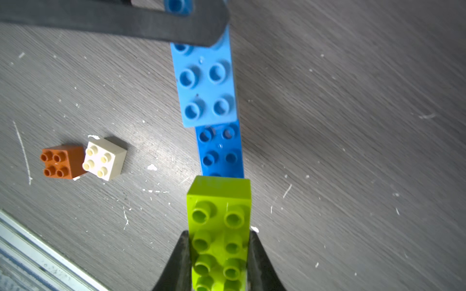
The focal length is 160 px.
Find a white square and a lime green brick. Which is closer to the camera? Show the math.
White square: at (104, 159), depth ≈ 17.0 cm
Lime green brick: at (219, 197), depth ≈ 7.4 cm
Depths: 7.4 < 17.0
Answer: lime green brick
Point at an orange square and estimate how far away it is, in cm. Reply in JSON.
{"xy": [62, 158], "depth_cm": 17.5}
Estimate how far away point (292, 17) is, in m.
0.142
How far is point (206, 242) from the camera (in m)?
0.076
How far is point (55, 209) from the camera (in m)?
0.219
